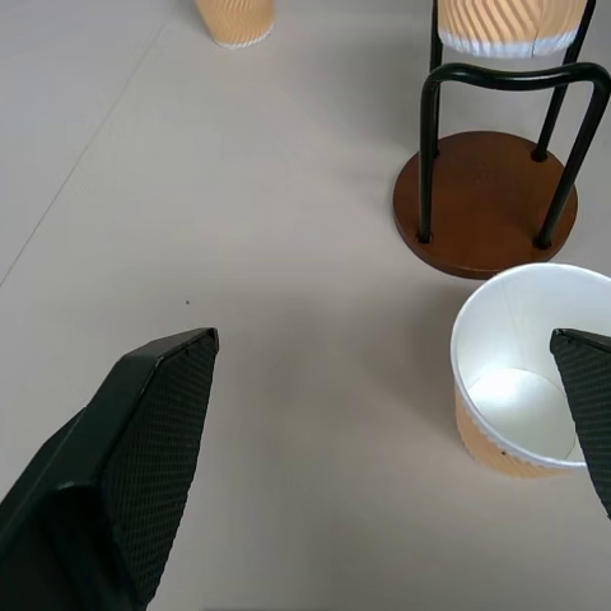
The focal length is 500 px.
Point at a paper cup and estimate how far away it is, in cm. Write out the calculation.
Position in the image: (238, 24)
Edge pixels: (206, 24), (273, 24)
Apparent size = 273 - 206 = 67 px
Physical size ~ 5.2 cm
Depth = focal length * physical size / apparent size = 500 * 5.2 / 67 = 38.8 cm
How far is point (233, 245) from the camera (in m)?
0.313
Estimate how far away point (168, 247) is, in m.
0.319
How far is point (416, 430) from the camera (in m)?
0.244
